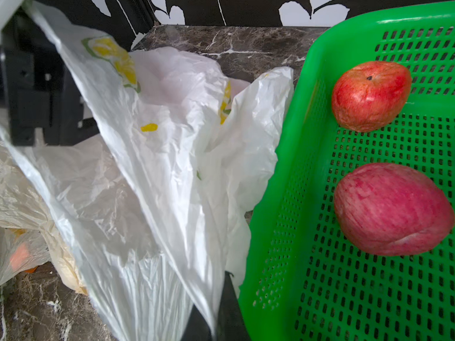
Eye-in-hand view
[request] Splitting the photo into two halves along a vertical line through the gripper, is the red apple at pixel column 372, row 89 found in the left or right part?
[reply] right
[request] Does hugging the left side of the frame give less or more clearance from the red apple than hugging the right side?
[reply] more
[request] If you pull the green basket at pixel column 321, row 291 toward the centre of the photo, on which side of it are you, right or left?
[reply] left
